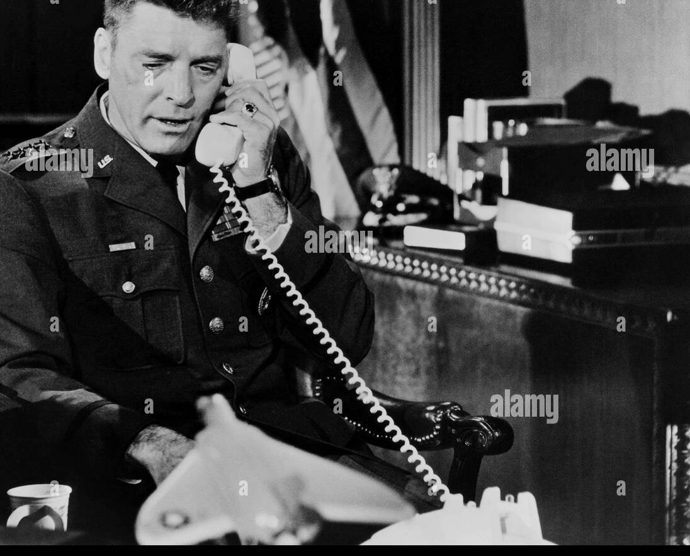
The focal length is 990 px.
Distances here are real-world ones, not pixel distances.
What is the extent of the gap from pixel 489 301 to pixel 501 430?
0.37 m

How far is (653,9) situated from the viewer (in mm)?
2634

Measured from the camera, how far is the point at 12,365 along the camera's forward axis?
7.80ft

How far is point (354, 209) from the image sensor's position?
8.71 feet

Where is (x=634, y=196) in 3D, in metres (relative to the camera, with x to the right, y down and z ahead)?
(0.77, -0.22, 2.66)

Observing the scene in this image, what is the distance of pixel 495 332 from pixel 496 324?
2cm

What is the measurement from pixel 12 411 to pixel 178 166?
74 centimetres

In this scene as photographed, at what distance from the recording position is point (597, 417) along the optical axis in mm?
2643

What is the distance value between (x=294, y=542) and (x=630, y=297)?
1086 millimetres

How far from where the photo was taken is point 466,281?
2.67 meters

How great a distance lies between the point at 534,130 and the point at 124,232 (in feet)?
3.64

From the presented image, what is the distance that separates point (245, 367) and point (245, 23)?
35.3 inches

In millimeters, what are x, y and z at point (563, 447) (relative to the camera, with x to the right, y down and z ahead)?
(584, 451, 2659)

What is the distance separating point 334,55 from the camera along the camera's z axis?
264cm

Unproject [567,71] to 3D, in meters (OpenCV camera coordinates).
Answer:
(0.59, -0.55, 2.65)

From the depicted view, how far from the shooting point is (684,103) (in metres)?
2.65

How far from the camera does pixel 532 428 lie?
8.74 ft

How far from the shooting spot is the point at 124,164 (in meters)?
2.48
